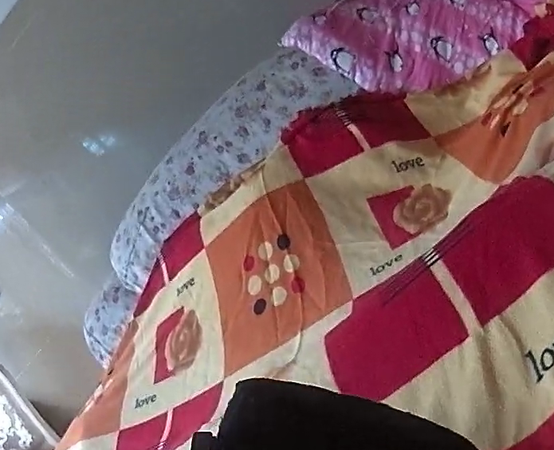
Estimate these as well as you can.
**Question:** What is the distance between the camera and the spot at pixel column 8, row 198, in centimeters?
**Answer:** 154

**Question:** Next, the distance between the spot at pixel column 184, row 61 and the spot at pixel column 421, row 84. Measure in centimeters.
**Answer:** 72

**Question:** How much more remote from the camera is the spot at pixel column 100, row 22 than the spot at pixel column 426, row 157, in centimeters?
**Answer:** 46

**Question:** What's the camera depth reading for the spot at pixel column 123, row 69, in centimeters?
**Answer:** 140

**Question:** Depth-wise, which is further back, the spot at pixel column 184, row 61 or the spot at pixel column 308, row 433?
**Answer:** spot at pixel column 184, row 61

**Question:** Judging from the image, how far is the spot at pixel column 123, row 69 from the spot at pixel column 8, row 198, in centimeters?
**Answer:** 62

